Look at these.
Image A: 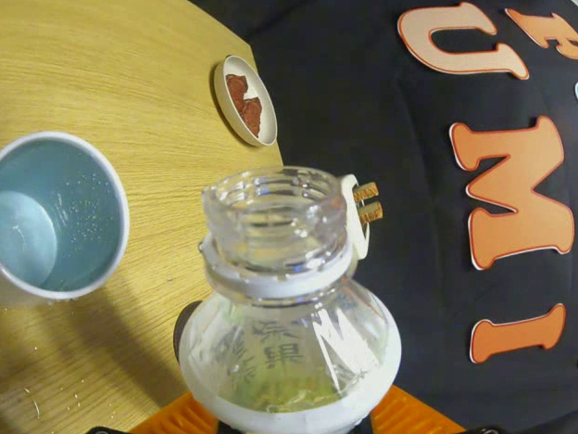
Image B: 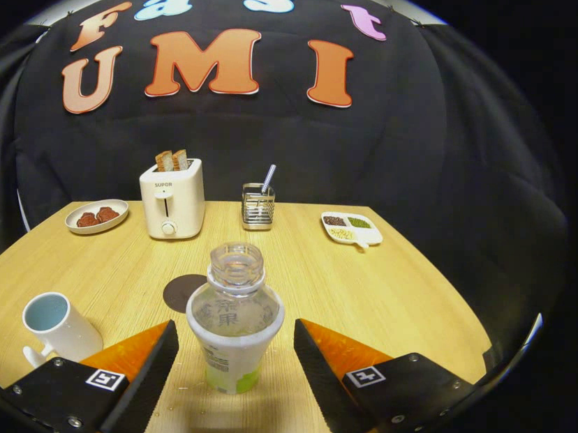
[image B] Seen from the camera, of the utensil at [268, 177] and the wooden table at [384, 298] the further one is the utensil.
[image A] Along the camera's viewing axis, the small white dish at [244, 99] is 56.0 centimetres out.
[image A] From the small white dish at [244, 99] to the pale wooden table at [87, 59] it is 35.8 centimetres.
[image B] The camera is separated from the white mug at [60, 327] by 10.9 centimetres.
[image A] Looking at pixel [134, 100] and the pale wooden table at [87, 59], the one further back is pixel [134, 100].
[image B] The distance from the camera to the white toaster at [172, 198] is 38.9 centimetres.
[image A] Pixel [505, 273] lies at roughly 54.3 centimetres from the camera.
